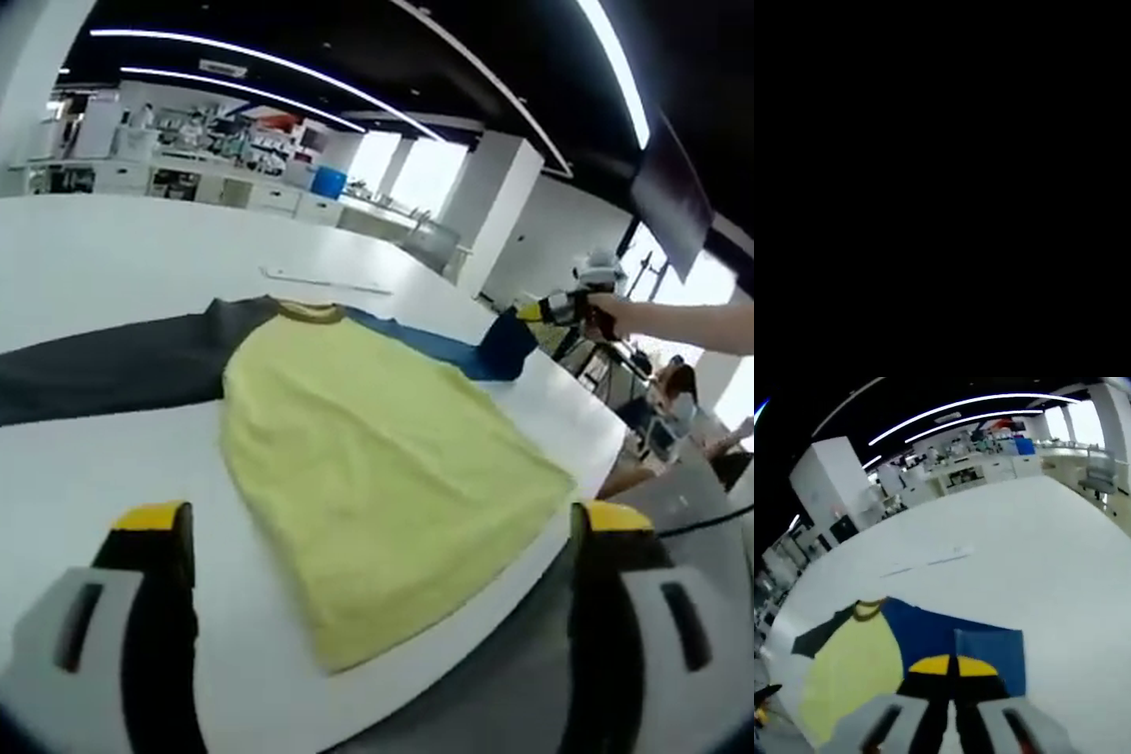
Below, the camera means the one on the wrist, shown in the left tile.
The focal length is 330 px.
Looking at this photo, what's the depth of the spot at pixel <411, 249>?
A: 5.2 m
B: 3.1 m
=> B
What distance separates the spot at pixel <204, 107> from the spot at pixel <208, 515>?
A: 3.5 m
B: 7.1 m
=> B
In terms of depth, which comes first from the camera: the spot at pixel <204, 107> or the spot at pixel <514, 550>?
A: the spot at pixel <514, 550>
B: the spot at pixel <204, 107>
=> A
